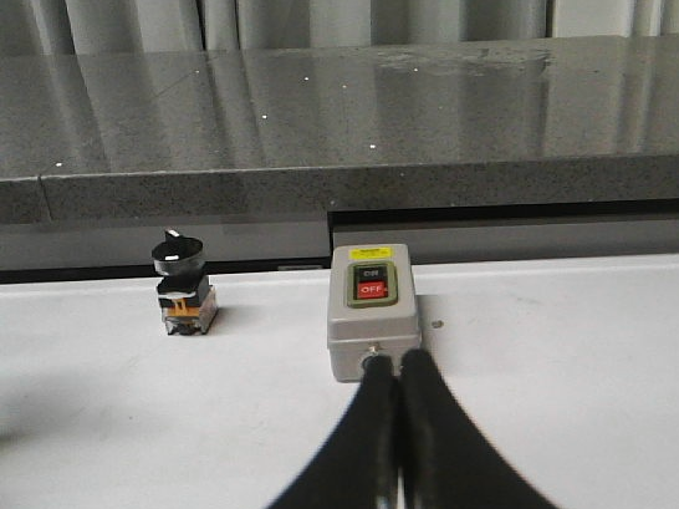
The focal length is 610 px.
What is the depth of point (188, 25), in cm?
102.9
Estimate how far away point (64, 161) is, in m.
0.523
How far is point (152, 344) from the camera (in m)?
0.443
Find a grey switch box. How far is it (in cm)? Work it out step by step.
Pixel: (374, 320)
Opposite edges: (329, 314), (417, 311)
Span in pixels = √((417 - 329)² + (314 - 311)²) = 88 px
Real span ≈ 5.5 cm
Depth = focal length · real span / span in pixels = 610 · 5.5 / 88 = 38.1 cm
